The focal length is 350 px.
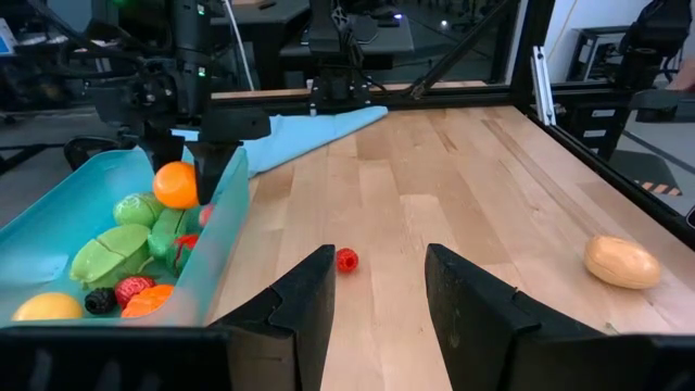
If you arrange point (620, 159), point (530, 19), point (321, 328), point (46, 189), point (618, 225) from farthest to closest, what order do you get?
point (620, 159) > point (46, 189) > point (530, 19) > point (618, 225) > point (321, 328)

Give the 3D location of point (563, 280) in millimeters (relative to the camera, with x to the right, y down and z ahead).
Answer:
(197, 76, 324)

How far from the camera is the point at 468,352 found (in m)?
0.075

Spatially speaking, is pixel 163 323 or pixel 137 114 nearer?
pixel 163 323

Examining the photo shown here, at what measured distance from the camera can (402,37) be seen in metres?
1.025

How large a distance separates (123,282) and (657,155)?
3023 millimetres

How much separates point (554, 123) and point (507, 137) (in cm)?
10.6

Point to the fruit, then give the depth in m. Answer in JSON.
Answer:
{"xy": [177, 186], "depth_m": 0.352}

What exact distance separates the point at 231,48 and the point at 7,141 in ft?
9.302

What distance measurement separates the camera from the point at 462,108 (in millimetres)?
705

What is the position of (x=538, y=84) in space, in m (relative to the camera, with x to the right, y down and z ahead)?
(0.344, -0.211, 0.641)

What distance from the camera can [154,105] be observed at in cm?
31.5

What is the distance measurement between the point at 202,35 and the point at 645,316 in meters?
0.460

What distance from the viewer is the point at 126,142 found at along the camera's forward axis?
1.909 ft

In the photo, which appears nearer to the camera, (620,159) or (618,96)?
(618,96)

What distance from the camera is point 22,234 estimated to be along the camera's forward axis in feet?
1.064

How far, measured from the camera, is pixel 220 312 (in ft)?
0.994

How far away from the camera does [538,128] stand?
2.025 feet
